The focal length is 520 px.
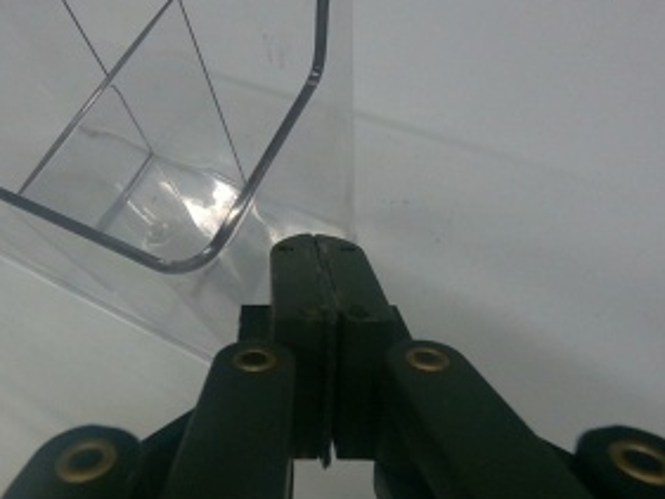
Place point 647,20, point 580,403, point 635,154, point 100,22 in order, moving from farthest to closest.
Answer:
point 100,22, point 647,20, point 635,154, point 580,403

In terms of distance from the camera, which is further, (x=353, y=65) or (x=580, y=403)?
(x=353, y=65)

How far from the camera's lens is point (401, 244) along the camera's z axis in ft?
0.555

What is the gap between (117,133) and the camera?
201mm

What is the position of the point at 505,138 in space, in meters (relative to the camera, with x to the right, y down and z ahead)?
(0.058, -0.038, 0.184)

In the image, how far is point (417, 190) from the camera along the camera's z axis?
0.583ft

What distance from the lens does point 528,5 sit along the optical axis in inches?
8.33

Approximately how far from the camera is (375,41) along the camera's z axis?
21.1cm

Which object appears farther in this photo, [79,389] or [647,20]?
[647,20]

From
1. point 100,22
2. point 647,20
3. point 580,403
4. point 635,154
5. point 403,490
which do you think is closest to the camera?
point 403,490

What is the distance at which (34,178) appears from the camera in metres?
0.195

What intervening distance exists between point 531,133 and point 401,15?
7.6 cm

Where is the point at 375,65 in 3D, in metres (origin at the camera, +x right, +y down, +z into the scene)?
(0.016, -0.072, 0.205)

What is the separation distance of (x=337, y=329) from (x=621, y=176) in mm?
135

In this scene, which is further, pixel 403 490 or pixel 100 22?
pixel 100 22

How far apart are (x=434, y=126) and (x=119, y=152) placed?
121 millimetres

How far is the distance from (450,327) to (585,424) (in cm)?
4.1

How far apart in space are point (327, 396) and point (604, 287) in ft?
0.364

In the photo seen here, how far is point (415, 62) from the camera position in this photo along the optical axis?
0.669 feet

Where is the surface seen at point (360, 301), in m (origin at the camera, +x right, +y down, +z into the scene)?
(0.004, 0.008, 0.083)

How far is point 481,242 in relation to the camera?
0.167 metres

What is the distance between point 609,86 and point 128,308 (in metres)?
0.181

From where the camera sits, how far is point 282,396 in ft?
0.212
